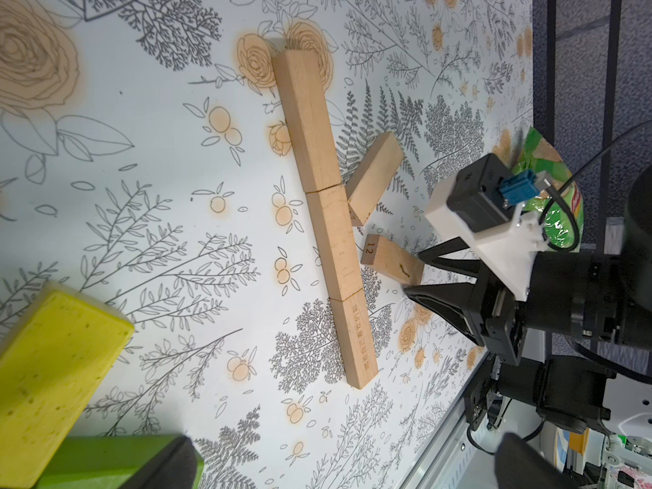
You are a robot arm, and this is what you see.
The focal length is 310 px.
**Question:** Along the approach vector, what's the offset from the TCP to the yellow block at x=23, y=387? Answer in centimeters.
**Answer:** approx. 1.3 centimeters

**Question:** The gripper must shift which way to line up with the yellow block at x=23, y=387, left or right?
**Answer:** left

